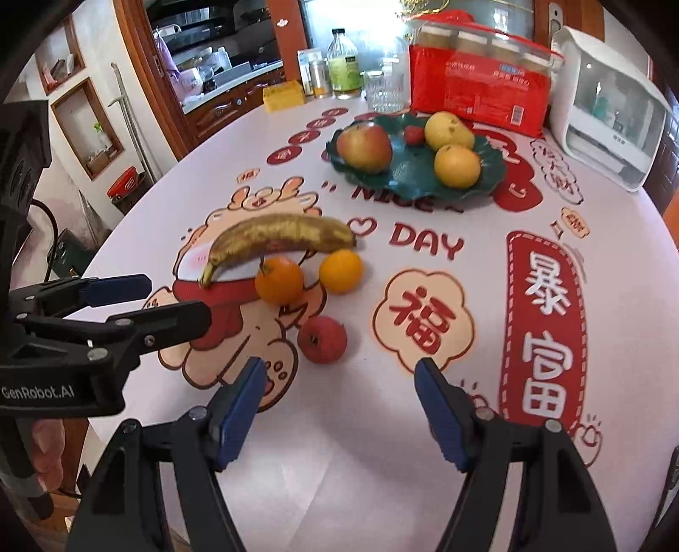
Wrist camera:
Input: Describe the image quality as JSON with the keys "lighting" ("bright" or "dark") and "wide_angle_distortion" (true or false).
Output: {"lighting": "bright", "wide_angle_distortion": true}
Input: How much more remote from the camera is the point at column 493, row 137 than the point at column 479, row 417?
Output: 28.0 cm
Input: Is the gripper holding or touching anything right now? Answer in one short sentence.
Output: No, the gripper's jaws are open and empty.
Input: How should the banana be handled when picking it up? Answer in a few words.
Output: Gently, to avoid bruising it.
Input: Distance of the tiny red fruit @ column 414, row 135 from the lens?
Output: 30.2 cm
